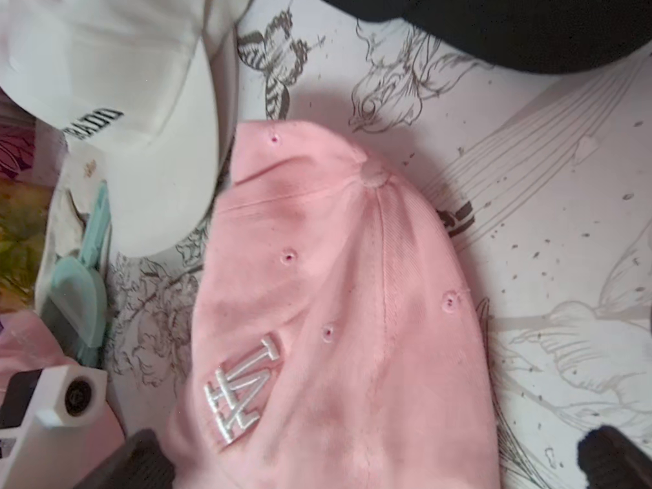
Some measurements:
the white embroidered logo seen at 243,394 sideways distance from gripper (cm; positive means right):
-6
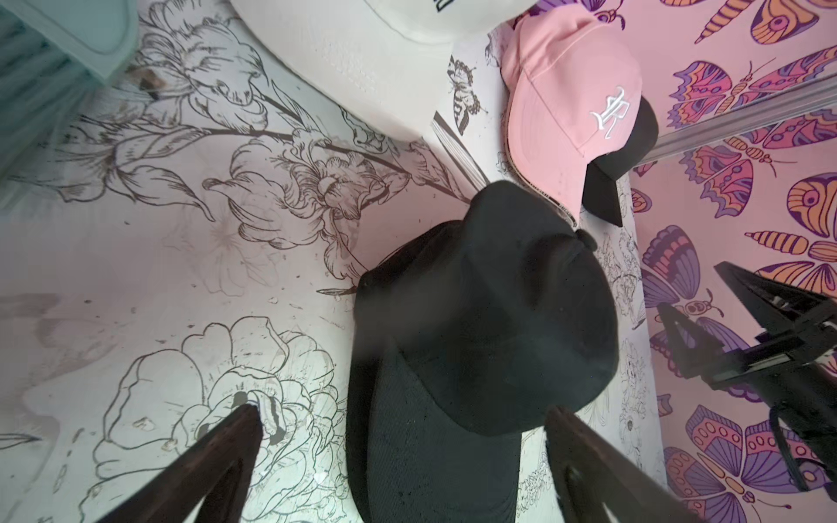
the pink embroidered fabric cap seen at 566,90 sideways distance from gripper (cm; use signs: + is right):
+18
